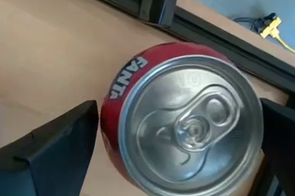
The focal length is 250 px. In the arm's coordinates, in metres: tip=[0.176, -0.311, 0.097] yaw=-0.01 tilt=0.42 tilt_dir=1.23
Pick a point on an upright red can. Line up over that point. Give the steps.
Upright red can: at (177, 122)
Going straight down, the gripper lands at: (177, 113)
Gap right in the image: about -0.005 m
Gap up in the image: about 0.000 m
Image right, in the arm's axes = (cos(yaw), sin(yaw)) = (cos(-0.01), sin(-0.01)) = (1.000, -0.010)
Image up, in the arm's axes = (-sin(yaw), cos(yaw)) = (0.010, 1.000)
Move = gap right * image right + gap up * image up = -0.005 * (1.000, -0.010) + 0.000 * (0.010, 1.000) = (-0.005, 0.000) m
New position = tip + move = (0.176, -0.311) + (-0.005, 0.000) = (0.171, -0.311) m
Distance to move = sqrt((-0.005)^2 + 0.000^2) = 0.005 m
Lined up before the move (within 0.02 m)? 0.005 < 0.02, so yes
